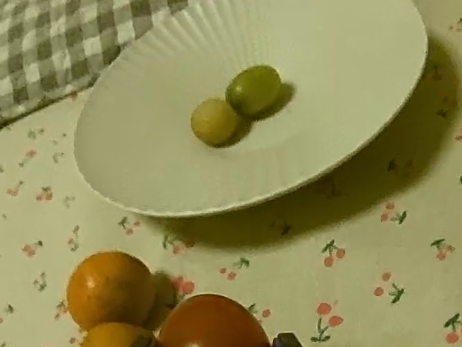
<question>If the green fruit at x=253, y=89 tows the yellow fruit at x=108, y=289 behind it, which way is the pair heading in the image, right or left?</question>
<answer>right</answer>
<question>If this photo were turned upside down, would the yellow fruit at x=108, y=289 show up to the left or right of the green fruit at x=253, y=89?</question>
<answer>right</answer>
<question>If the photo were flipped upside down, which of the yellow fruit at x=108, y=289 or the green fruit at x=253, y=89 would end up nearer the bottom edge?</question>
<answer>the green fruit</answer>
